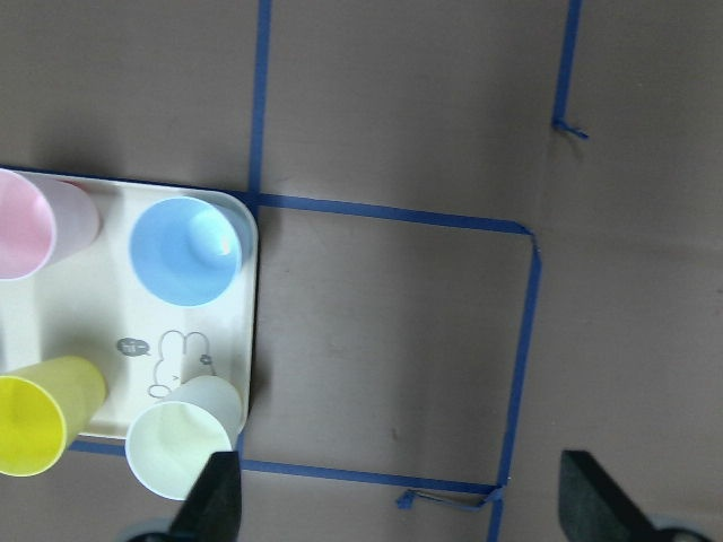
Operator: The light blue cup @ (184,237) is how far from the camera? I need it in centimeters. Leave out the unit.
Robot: 42
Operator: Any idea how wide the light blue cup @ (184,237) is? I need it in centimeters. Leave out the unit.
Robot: 9
